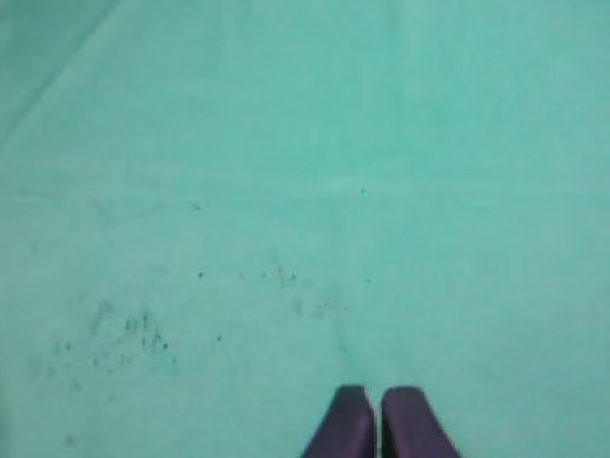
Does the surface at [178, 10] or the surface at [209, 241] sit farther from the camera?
The surface at [178, 10] is further away.
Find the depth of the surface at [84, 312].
Somewhere near 0.352 metres.
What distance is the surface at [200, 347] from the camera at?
Close to 0.324 metres.
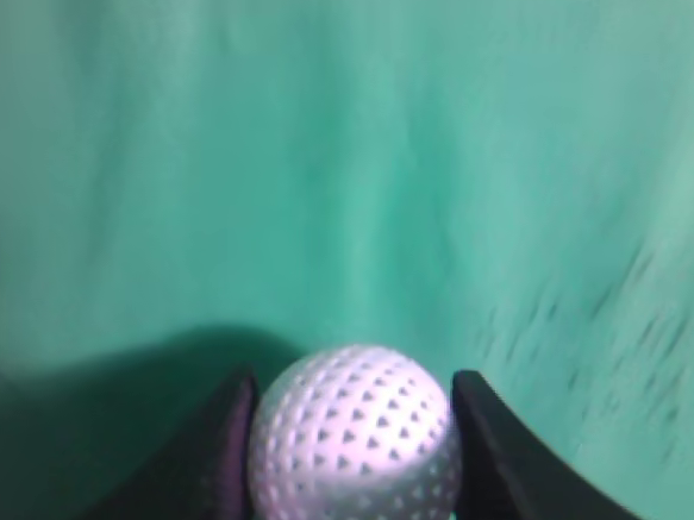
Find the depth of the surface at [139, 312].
Somewhere near 0.166 metres.
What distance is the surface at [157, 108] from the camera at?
Close to 0.154 metres.
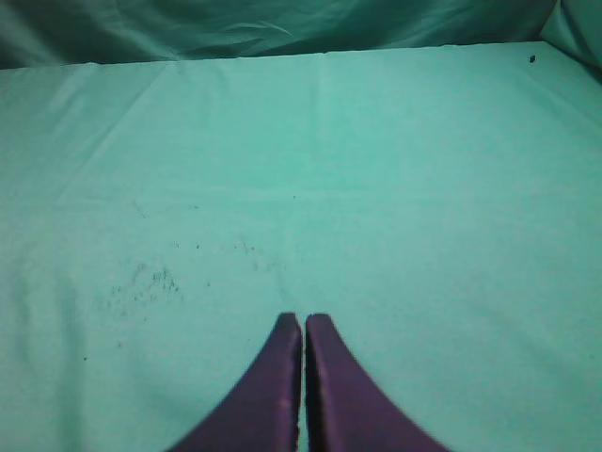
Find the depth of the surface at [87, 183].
Somewhere near 0.444 metres.
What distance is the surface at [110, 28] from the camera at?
Close to 0.714 metres.
